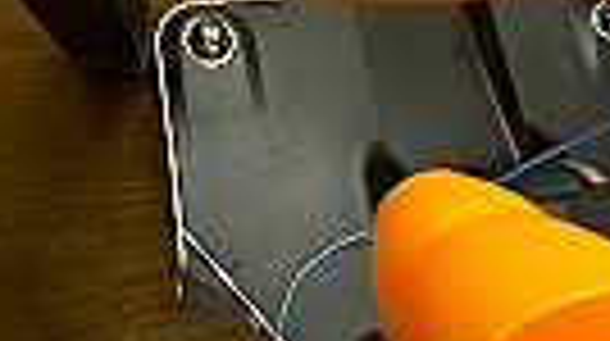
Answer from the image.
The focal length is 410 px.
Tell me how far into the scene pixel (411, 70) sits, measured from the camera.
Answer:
~20.8 in
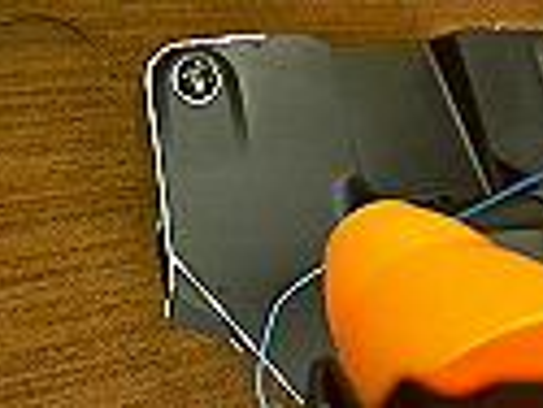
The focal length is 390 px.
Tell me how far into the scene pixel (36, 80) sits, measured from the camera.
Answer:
~23.4 in
